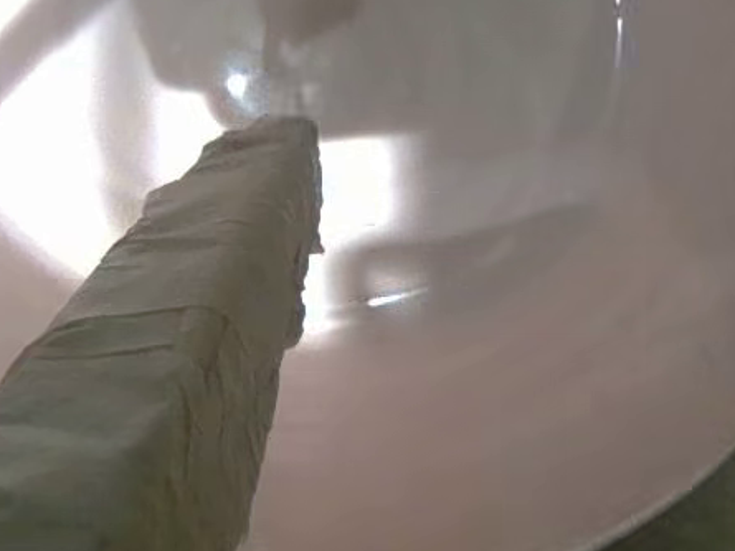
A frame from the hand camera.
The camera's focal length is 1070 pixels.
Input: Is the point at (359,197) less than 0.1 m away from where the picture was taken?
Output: No
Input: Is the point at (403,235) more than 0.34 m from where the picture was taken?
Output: No
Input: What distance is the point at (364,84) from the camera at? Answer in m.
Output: 0.157 m
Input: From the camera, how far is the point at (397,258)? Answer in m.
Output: 0.174 m
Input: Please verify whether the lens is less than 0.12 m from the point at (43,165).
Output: No
